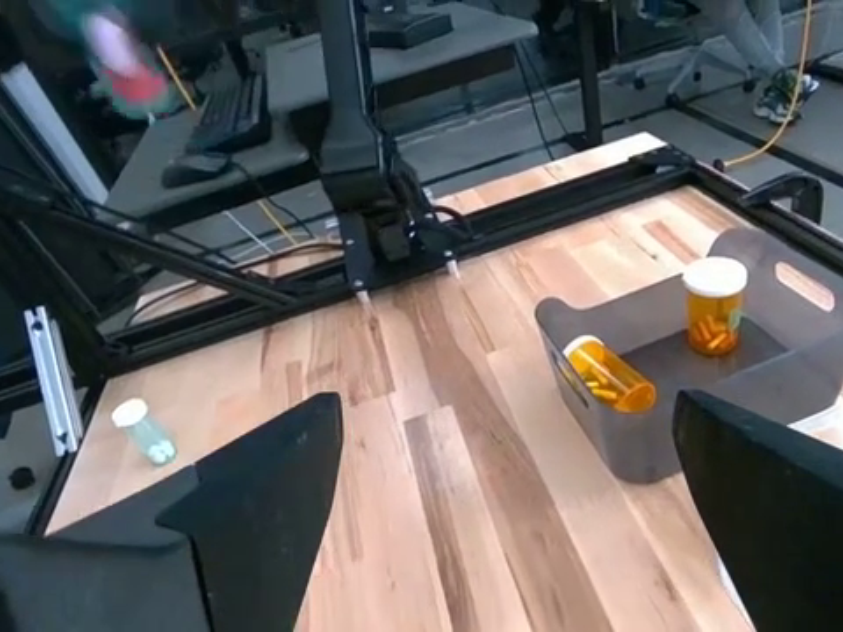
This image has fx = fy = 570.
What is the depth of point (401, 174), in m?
0.606
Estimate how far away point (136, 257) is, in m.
0.589
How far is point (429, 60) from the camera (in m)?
0.950
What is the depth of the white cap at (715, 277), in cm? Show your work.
Actual size ≈ 4.5 cm
Edges: (684, 277), (747, 277)
Size in the image = 747 − 684 = 63 px
Distance = focal length × actual size / size in the image = 570 × 4.5 / 63 = 40.7 cm
